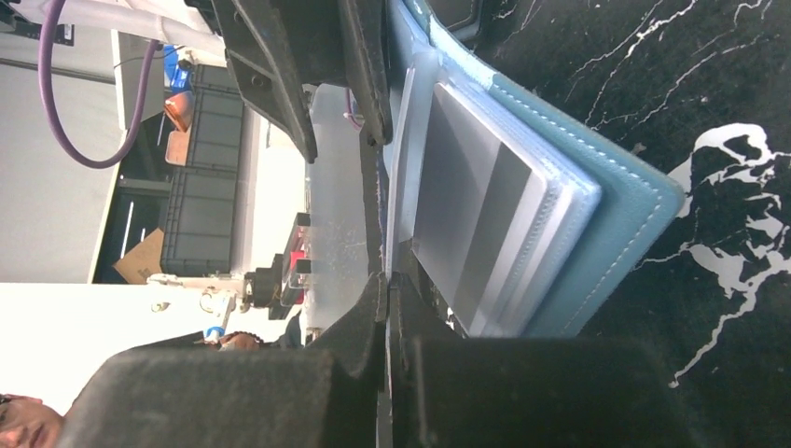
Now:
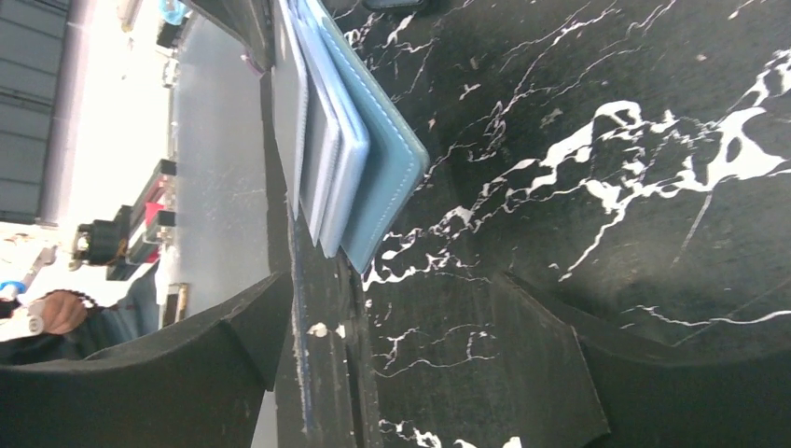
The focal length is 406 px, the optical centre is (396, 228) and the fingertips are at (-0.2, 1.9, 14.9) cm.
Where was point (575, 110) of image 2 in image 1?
[664, 143]
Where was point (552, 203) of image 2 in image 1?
[643, 275]
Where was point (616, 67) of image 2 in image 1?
[720, 74]
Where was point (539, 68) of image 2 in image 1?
[611, 91]
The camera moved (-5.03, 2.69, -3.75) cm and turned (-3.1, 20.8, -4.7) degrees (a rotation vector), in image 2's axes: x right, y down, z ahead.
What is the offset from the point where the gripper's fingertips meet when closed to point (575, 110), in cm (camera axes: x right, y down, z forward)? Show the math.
Match in image 1: (664, 143)
Lens distortion: small
Without the rotation = (664, 143) rotated by (3.1, -20.8, 4.7) degrees = (494, 148)
Shift in x = 494 - 575 = -81 px
Pixels from centre = 494 - 396 = 98 px
Depth = (focal length * move right - pixels from centre * move ahead) / shift = (406 * (-5.03) - 98 * (-3.75)) / (-81) = (-2042.18 - (-367.5)) / (-81) = -1674.68 / (-81) = 20.7 cm
Right of the camera = (x - centre x) * depth / focal length = (575 - 396) * 20.7 / 406 = 9.1 cm
Down from the camera = (y - centre y) * depth / focal length = (110 - 228) * 20.7 / 406 = -6.0 cm
From the fingertips = (right, down, depth) - fingertips = (9.1, -6.0, 20.7) - (-0.2, 1.9, 14.9) = (9.3, -7.9, 5.8) cm
Between the fingers? no
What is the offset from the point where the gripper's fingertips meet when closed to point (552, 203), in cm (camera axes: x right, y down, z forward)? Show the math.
Match in image 1: (643, 275)
Lens distortion: small
Without the rotation = (643, 275) rotated by (3.1, -20.8, 4.7) degrees = (468, 260)
Shift in x = 468 - 552 = -84 px
Pixels from centre = 468 - 396 = 72 px
Depth = (focal length * move right - pixels from centre * move ahead) / shift = (406 * (-5.03) - 72 * (-3.75)) / (-84) = (-2042.18 - (-270)) / (-84) = -1772.18 / (-84) = 21.1 cm
Right of the camera = (x - centre x) * depth / focal length = (552 - 396) * 21.1 / 406 = 8.1 cm
Down from the camera = (y - centre y) * depth / focal length = (203 - 228) * 21.1 / 406 = -1.3 cm
From the fingertips = (right, down, depth) - fingertips = (8.1, -1.3, 21.1) - (-0.2, 1.9, 14.9) = (8.3, -3.2, 6.2) cm
Between the fingers? no
